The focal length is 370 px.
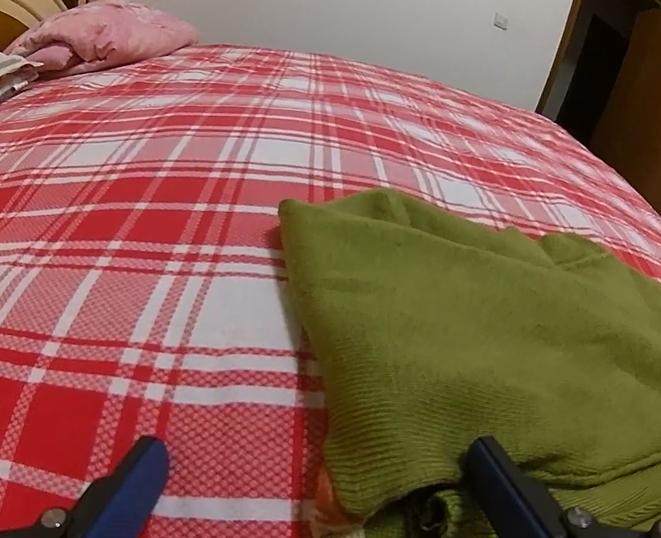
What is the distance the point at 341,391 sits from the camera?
10.9 centimetres

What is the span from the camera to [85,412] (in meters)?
0.10

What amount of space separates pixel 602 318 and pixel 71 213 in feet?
1.10

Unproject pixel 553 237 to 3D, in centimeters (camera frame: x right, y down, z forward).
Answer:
(19.6, -3.6, 28.0)

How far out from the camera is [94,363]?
4.48 inches

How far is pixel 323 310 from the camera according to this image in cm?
13.6

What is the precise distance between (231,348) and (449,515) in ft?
0.32

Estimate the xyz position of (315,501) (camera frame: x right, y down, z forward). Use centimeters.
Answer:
(-0.4, 6.8, 9.2)

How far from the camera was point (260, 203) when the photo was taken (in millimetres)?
219

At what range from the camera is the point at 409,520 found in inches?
3.41

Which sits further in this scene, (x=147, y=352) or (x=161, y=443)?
(x=147, y=352)

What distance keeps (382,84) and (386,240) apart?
630 millimetres

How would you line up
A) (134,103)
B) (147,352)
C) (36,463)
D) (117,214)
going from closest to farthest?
(36,463)
(147,352)
(117,214)
(134,103)

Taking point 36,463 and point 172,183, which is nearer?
point 36,463

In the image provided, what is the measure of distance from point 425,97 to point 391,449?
0.74m

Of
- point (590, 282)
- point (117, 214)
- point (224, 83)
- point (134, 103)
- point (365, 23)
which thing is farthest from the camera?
point (365, 23)

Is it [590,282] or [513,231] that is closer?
[590,282]

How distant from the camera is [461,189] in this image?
31.9 centimetres

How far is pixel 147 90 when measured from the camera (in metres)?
0.41

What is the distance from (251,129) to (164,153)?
0.09 m

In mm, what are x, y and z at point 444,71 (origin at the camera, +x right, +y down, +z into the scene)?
(640, -1139, 1783)

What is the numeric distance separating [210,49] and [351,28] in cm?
107.1

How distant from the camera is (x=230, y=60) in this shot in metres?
0.68
